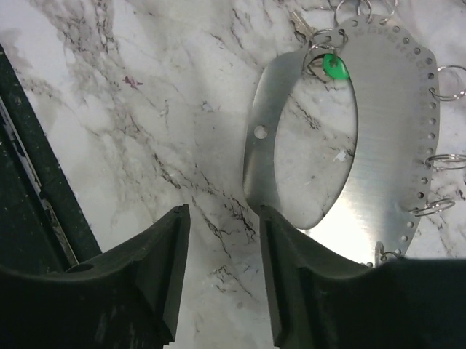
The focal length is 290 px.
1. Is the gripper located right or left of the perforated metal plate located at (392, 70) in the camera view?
left
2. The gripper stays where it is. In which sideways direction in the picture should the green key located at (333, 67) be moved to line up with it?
left
